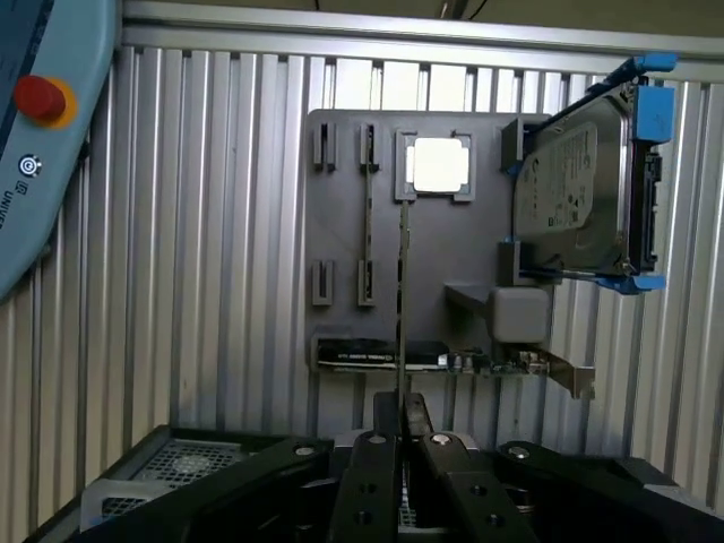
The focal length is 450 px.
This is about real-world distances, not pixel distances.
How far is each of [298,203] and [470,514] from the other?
324 millimetres

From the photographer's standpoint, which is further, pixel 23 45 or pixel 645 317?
pixel 645 317

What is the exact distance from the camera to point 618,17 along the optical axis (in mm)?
1174

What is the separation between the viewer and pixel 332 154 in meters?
0.345

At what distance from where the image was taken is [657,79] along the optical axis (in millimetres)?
377

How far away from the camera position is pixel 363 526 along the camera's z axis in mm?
72

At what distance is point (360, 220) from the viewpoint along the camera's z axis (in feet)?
1.205

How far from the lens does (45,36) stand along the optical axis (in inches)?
12.68

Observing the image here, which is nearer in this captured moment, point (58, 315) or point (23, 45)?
point (23, 45)

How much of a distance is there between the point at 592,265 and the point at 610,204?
3.6 cm

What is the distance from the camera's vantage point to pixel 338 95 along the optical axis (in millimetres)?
370

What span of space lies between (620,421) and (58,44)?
0.543 meters

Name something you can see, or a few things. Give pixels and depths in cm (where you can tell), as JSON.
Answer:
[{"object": "ram", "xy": [403, 306]}, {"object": "square processor chip", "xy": [438, 164], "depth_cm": 35.3}, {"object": "red button", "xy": [40, 100], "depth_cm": 30.7}]

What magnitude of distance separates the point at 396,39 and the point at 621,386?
35.8 cm

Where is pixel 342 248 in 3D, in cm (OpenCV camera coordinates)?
(-1.5, -2.3, 36.8)

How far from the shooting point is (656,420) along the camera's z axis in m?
0.389

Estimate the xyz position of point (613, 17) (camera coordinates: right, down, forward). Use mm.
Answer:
(675, -693, 1175)
